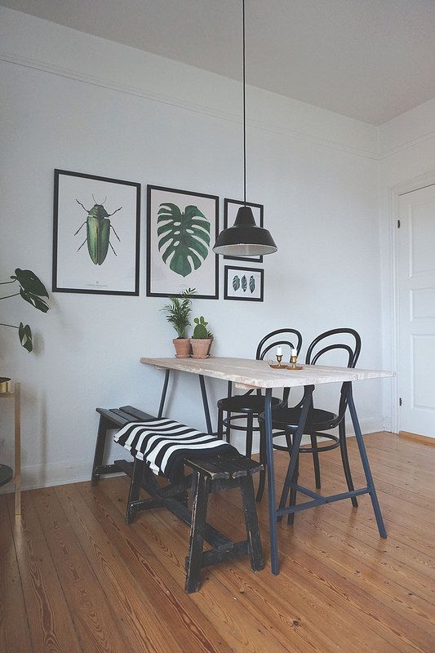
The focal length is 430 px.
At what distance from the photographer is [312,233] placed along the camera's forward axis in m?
3.76

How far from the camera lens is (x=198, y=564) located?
1560 millimetres

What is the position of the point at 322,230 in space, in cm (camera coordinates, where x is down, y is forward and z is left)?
(-84, 382, -93)

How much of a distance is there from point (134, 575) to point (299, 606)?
0.61 meters

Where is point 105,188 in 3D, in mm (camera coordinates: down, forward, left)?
(-892, 2818, 725)

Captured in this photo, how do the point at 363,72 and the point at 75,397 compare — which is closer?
the point at 75,397

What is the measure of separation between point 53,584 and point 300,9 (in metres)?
3.23

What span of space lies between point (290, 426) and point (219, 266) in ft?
5.05

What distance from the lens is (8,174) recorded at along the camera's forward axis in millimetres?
2545

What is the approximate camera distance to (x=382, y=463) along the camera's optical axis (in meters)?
3.05

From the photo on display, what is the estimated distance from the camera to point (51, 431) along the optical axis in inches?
104

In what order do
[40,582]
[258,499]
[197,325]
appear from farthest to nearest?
[197,325] > [258,499] > [40,582]

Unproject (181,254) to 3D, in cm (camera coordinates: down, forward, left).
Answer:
(-51, 309, 26)

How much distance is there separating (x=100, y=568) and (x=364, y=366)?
304 centimetres

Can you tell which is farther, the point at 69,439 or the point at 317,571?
the point at 69,439

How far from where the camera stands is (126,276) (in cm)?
289

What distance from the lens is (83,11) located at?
2.60 m

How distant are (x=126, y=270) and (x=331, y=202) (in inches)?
80.3

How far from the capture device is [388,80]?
11.2ft

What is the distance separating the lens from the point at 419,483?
8.64ft

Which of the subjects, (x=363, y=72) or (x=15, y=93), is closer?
(x=15, y=93)

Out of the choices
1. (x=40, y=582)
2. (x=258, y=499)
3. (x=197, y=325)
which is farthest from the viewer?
(x=197, y=325)

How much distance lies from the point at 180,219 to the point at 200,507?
2081 mm
